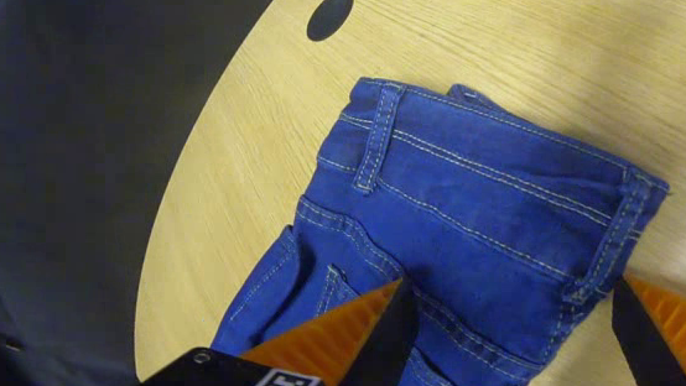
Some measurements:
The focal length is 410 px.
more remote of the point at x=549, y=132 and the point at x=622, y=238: The point at x=549, y=132.
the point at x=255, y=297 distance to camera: 29.0cm.
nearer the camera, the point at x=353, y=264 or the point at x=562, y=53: The point at x=562, y=53.
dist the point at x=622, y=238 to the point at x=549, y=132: 6.3cm.
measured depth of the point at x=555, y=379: 14.7cm.
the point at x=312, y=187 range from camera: 25.7cm.
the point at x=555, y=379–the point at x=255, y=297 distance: 21.3cm.
